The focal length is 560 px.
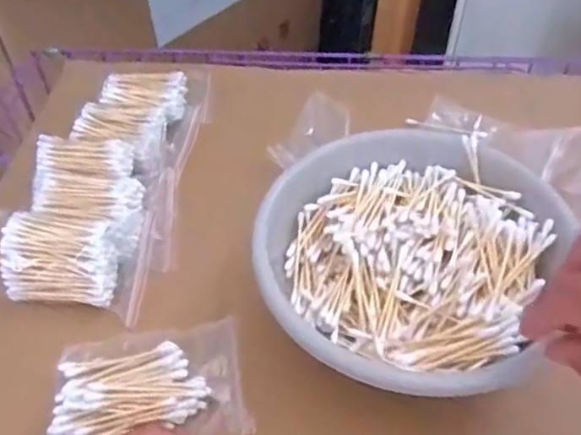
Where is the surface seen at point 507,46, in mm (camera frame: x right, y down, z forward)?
(398, -314, 1046)

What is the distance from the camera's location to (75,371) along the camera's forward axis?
0.344 m

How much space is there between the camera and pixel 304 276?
37.0 cm

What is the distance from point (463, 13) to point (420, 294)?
85.4 centimetres

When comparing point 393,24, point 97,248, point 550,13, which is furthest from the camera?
point 393,24

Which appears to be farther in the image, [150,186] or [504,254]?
[150,186]

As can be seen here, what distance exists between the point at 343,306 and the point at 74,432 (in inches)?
6.84

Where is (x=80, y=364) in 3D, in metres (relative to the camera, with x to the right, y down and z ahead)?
(-0.130, 0.091, 0.345)

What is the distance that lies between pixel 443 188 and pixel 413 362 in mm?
126

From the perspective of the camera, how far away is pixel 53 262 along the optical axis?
1.212 feet

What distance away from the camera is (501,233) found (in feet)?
1.169

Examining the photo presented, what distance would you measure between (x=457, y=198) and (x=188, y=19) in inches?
30.73

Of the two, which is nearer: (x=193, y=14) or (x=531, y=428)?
(x=531, y=428)

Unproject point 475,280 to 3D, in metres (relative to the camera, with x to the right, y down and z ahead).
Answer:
(0.113, 0.038, 0.347)

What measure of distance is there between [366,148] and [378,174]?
21mm

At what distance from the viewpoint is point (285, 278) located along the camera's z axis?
36.8 centimetres

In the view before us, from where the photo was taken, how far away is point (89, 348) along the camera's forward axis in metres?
0.354

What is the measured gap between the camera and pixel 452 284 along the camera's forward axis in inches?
13.68

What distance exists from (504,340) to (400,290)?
6.9 centimetres

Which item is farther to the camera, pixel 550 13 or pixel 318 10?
pixel 318 10

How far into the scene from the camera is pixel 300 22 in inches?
49.51

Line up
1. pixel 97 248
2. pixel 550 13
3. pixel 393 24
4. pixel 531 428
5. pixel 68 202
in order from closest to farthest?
pixel 531 428
pixel 97 248
pixel 68 202
pixel 550 13
pixel 393 24

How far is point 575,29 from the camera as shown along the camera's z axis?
98.3cm
